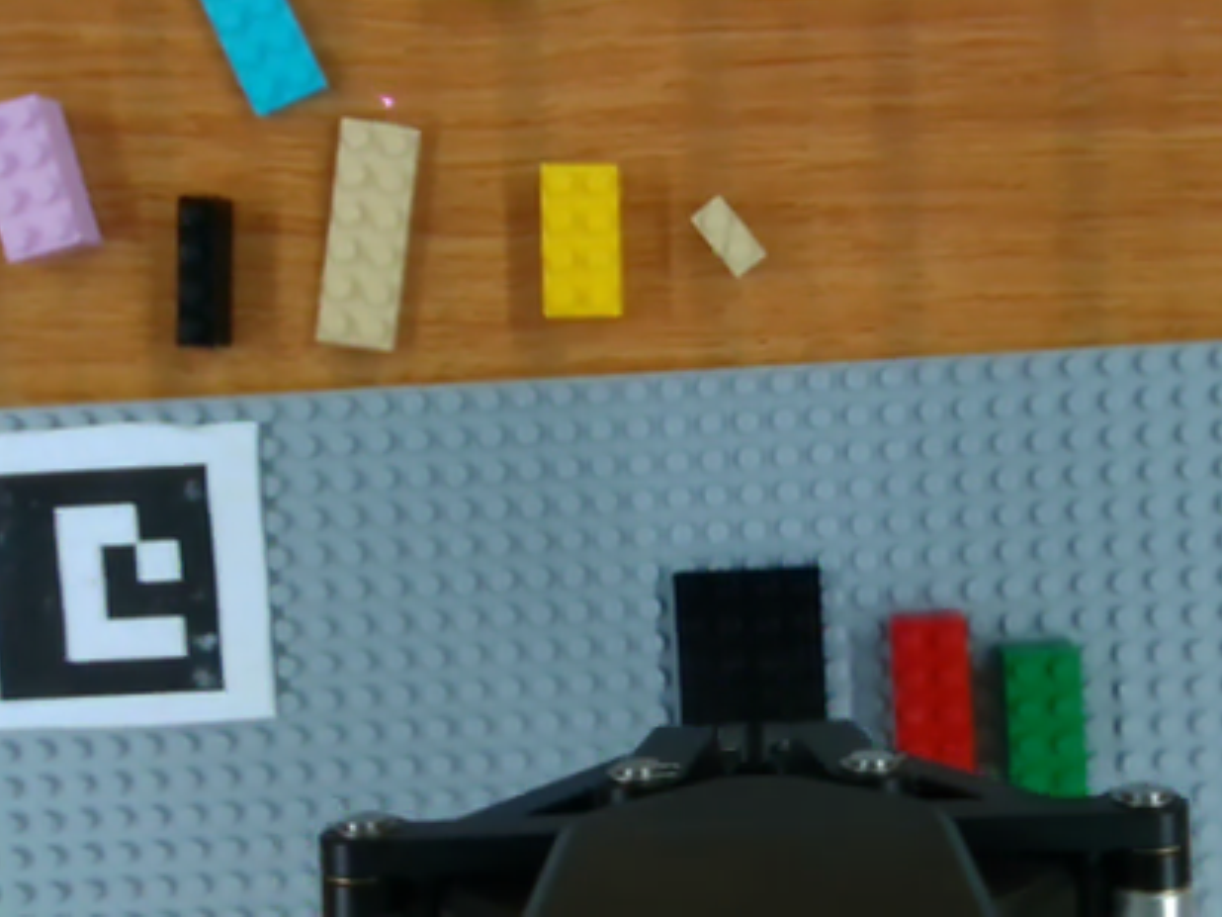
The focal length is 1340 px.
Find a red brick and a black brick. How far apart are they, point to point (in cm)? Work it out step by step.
Red brick: pixel (926, 689), depth ≈ 28.3 cm
Black brick: pixel (751, 648), depth ≈ 28.6 cm
Offset in the image plane ≈ 3.8 cm
Depth offset = 28.6 − 28.3 = 0.3 cm
Straight-line distance = √(offset in the image plane² + depth offset²) = √(3.8² + 0.3²) = 3.8 cm
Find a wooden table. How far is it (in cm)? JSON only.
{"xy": [1143, 117], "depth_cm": 28.7}
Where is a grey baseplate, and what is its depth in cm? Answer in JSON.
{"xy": [692, 491], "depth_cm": 29.2}
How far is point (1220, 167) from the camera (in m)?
0.288
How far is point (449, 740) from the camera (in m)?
0.295
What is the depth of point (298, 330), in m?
0.291
